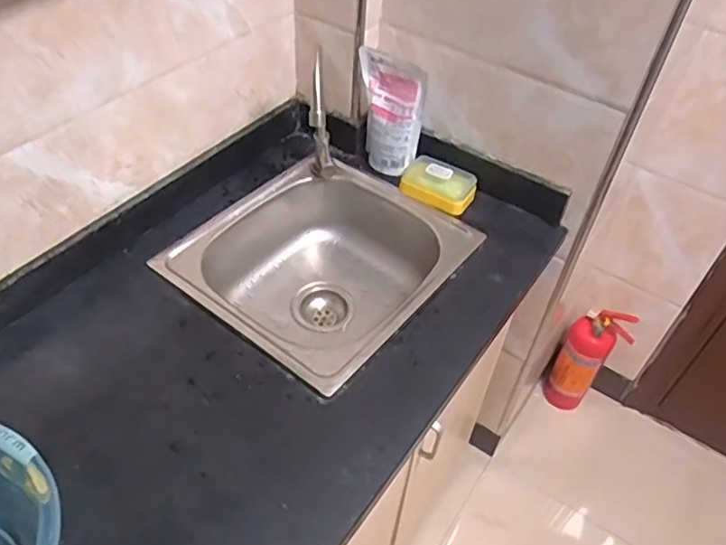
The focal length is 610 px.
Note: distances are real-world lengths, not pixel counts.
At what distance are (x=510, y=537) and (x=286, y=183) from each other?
3.481 ft

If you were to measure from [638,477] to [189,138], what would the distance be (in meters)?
1.453

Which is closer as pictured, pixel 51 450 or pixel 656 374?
pixel 51 450

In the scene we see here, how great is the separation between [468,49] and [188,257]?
0.548 metres

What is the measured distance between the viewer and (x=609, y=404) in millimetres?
1771

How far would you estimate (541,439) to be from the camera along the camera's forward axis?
1680mm

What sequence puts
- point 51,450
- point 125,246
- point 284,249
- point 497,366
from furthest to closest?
1. point 497,366
2. point 284,249
3. point 125,246
4. point 51,450

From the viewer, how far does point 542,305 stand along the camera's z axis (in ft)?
4.069

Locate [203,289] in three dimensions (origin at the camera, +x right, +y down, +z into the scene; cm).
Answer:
(-23.3, 2.5, 88.5)

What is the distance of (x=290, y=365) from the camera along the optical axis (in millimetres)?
807

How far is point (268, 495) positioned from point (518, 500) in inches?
42.32

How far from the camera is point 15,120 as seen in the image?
724 mm

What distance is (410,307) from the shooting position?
88.5 centimetres

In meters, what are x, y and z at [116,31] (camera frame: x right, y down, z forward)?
(-0.322, -0.314, 0.789)

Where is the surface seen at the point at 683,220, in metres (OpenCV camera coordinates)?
(0.697, -0.114, 1.327)

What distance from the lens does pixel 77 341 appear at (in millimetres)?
822

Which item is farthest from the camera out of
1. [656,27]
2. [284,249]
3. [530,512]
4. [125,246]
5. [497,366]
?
[530,512]

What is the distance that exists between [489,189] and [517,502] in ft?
2.998

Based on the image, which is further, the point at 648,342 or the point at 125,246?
the point at 648,342

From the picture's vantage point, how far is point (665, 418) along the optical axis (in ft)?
5.654

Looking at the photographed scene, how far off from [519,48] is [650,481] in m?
1.282

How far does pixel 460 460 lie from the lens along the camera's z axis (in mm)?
1606

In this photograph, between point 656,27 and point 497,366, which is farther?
point 497,366
